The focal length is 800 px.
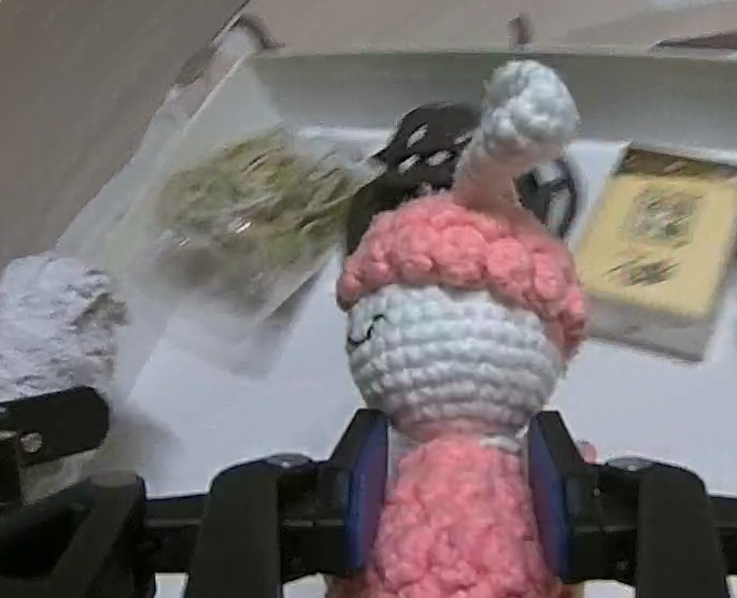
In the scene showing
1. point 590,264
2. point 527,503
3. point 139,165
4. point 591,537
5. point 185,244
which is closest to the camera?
point 591,537

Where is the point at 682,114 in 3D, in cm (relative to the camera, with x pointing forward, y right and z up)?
(30.3, 12.8, 7.5)

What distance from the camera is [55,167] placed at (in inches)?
19.01

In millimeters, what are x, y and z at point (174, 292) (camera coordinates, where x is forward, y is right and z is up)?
(361, -89, 2)

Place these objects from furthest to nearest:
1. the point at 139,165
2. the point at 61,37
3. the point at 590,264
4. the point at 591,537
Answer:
1. the point at 61,37
2. the point at 139,165
3. the point at 590,264
4. the point at 591,537

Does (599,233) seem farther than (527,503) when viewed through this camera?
Yes

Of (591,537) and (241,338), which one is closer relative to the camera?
(591,537)

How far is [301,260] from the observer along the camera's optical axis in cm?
32.8

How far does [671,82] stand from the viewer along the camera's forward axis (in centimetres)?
29.4

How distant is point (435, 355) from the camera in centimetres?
13.0

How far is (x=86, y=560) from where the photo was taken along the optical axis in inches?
2.93

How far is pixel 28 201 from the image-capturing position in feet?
1.549

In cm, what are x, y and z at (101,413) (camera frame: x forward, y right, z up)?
(23.6, -8.2, -3.6)

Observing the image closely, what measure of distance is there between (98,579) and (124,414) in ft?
0.919

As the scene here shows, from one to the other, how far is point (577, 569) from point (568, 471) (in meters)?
0.015

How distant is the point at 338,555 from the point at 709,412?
0.188 m

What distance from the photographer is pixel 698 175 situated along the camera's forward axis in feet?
0.893

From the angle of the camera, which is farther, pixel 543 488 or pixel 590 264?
pixel 590 264

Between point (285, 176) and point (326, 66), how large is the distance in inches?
2.72

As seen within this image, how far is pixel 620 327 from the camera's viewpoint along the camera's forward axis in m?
0.268

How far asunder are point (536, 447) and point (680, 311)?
147 millimetres

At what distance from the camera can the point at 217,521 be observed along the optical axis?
85 millimetres

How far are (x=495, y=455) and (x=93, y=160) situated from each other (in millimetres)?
407
